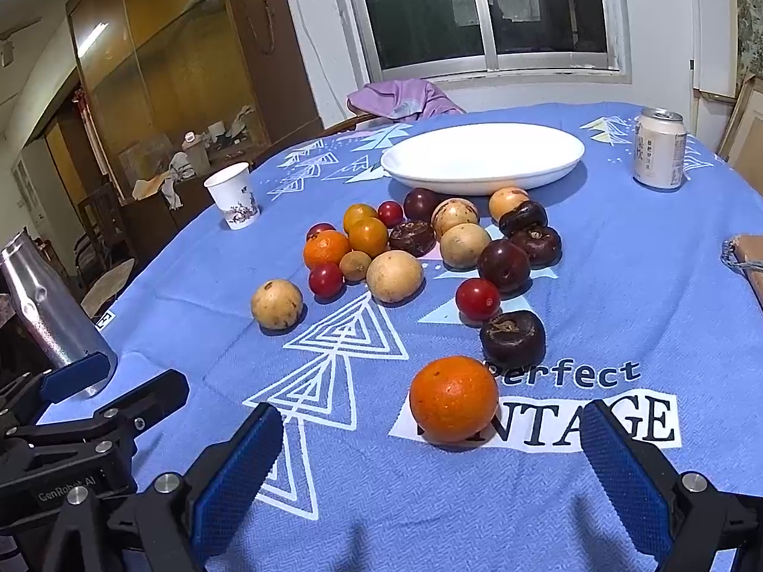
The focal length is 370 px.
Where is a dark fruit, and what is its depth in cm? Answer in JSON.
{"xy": [512, 340], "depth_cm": 21.5}
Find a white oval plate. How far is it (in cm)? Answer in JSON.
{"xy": [468, 157], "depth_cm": 49.4}
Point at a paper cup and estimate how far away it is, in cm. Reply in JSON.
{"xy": [227, 187], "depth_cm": 44.7}
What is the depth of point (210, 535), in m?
0.058
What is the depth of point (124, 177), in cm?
143.3
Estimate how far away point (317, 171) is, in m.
0.611
